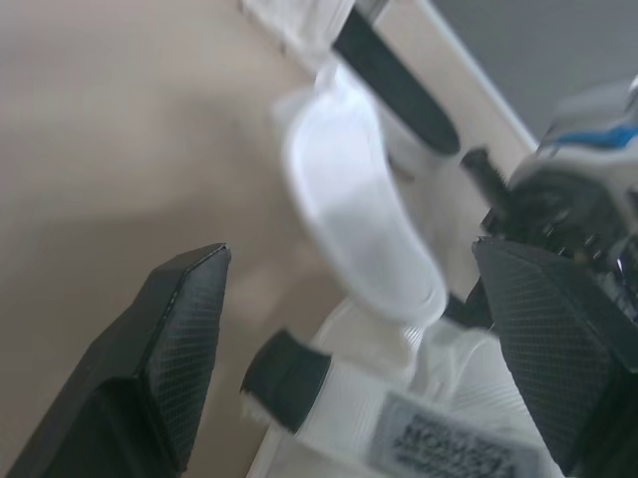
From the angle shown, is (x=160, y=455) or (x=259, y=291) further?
(x=259, y=291)

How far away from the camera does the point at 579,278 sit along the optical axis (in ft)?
0.234

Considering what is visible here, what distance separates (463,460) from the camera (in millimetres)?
85

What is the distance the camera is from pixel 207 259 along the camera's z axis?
8.6cm

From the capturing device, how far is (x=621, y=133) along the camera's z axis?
20.3 centimetres

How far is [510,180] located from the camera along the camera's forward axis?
230mm

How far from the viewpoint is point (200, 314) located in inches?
3.18

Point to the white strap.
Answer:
[363, 213]

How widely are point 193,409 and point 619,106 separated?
260 mm

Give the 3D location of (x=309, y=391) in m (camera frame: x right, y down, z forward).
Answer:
(-0.003, 0.037, 0.095)

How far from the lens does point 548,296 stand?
0.234 ft

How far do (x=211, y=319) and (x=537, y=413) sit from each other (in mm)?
71

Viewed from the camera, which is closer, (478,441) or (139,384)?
(139,384)

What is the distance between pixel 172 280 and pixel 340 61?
19.5 centimetres

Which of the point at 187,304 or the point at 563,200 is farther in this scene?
the point at 563,200

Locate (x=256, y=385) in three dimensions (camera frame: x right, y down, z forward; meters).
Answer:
(-0.015, 0.034, 0.091)

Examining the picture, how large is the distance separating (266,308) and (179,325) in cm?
8.4

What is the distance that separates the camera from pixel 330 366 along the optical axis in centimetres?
10.0
